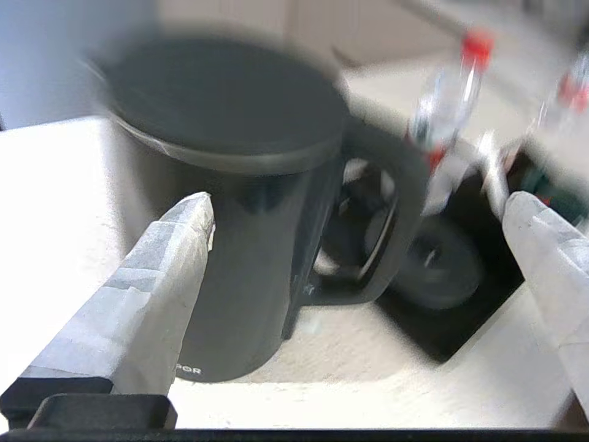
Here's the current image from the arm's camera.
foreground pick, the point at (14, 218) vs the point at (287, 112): The point at (287, 112)
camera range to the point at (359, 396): 35 cm
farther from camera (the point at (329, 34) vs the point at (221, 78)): The point at (329, 34)
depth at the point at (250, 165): 20 cm
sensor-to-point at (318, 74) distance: 26 cm
